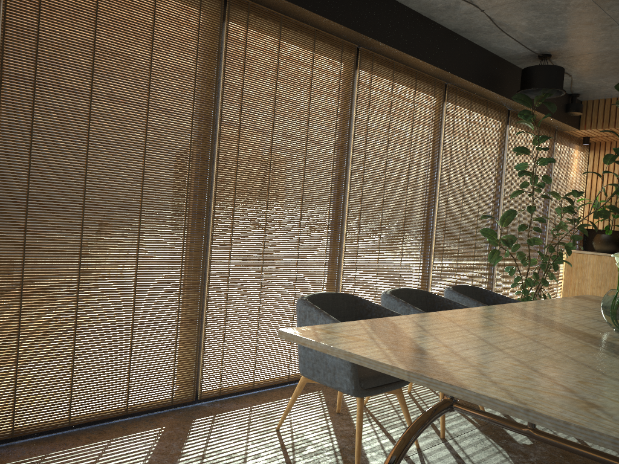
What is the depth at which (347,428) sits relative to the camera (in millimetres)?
3783

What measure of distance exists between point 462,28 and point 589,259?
4.66 metres

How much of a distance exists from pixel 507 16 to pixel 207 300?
12.4 ft

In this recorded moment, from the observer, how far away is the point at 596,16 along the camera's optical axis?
4.89m

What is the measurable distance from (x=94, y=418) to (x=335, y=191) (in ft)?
8.69

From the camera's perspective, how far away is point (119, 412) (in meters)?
3.60

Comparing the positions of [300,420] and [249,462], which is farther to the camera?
[300,420]

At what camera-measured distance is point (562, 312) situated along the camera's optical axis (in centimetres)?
383

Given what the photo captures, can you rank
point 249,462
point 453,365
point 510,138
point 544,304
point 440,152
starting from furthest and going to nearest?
1. point 510,138
2. point 440,152
3. point 544,304
4. point 249,462
5. point 453,365

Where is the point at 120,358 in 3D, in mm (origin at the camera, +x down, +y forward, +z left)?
(847, 3586, 1264)

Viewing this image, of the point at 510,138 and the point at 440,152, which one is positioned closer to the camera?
the point at 440,152

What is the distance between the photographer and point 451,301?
440 centimetres

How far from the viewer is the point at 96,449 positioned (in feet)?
10.4

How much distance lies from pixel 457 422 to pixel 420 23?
142 inches

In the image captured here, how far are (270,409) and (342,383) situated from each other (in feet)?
3.36

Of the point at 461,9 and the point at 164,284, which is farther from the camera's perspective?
the point at 461,9

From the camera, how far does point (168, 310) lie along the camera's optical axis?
12.5ft

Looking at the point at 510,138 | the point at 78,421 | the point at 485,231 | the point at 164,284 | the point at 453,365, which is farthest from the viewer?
the point at 510,138

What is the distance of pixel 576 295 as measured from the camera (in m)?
8.37

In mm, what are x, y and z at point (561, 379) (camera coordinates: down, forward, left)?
(558, 2023, -953)

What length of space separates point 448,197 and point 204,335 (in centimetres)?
340

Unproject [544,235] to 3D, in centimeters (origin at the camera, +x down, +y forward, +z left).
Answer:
(5, 795, -349)

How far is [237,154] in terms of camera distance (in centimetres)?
410
